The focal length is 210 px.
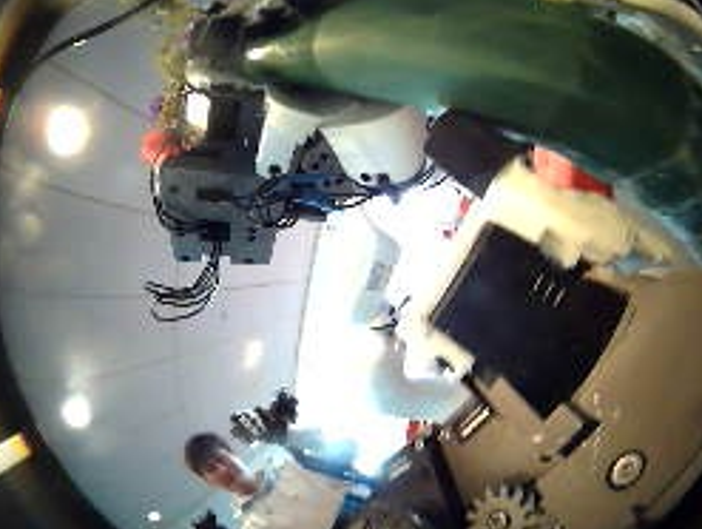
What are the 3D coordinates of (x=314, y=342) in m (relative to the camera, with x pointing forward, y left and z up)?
(3.636, 0.650, -1.345)

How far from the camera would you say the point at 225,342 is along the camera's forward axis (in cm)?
210.7

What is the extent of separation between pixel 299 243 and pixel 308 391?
8.529 ft

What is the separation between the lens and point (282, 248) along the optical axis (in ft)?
9.239

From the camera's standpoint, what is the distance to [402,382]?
1.034 feet

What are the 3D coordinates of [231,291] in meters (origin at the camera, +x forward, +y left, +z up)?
(2.124, 1.246, -0.302)

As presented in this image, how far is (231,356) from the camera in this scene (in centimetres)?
219.0

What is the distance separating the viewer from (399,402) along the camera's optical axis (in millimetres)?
315

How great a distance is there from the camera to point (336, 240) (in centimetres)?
359.5

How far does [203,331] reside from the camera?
71.49 inches

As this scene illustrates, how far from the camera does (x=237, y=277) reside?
2.168m

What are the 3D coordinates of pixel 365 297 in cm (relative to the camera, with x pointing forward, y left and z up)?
(32.5, -2.1, -5.0)

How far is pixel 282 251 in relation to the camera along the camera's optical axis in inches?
111.36
